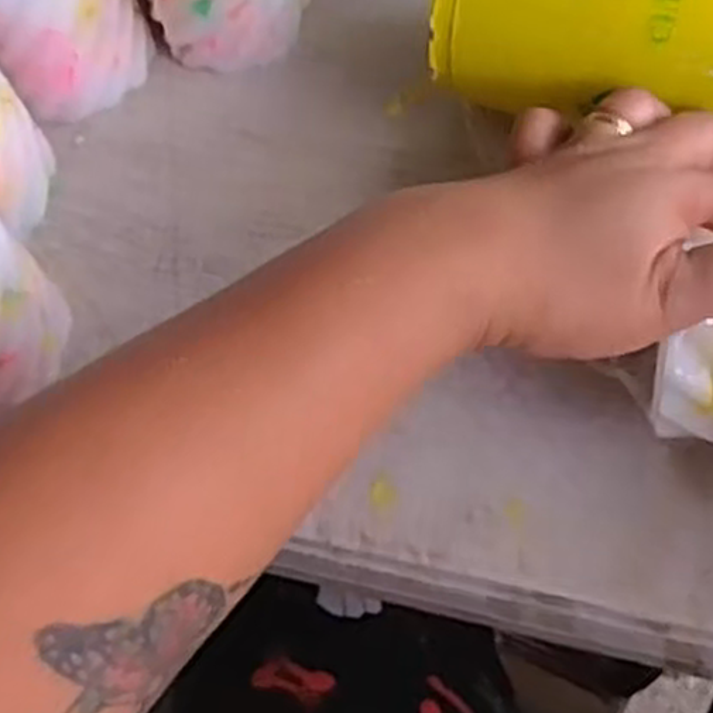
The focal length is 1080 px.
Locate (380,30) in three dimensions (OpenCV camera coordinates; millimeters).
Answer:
(10, -143, 463)

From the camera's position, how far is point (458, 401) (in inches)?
14.91

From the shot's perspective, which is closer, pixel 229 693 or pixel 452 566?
pixel 452 566

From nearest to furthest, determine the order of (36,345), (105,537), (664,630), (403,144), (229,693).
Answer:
1. (105,537)
2. (664,630)
3. (36,345)
4. (403,144)
5. (229,693)

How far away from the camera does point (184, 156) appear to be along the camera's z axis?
447 millimetres

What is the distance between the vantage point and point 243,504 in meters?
0.28

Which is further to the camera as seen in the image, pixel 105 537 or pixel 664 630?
pixel 664 630

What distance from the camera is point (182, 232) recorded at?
430mm

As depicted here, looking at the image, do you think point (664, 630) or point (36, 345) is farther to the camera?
point (36, 345)

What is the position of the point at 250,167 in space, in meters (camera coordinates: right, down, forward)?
(-0.043, -0.077, 0.439)

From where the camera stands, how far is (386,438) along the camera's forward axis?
0.38m

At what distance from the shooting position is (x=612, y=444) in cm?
36.3

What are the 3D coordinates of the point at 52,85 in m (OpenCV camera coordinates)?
(-0.122, -0.110, 0.439)

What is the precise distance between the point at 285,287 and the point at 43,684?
110 mm

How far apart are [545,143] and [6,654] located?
0.22 m

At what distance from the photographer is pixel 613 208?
0.29 meters

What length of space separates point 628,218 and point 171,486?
0.14 m

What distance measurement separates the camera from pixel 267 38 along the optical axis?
1.487 feet

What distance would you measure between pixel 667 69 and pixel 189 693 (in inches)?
13.95

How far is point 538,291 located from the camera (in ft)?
0.96

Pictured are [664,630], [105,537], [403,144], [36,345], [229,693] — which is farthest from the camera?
[229,693]

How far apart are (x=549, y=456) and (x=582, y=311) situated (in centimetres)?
8.3

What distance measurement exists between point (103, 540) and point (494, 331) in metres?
0.11
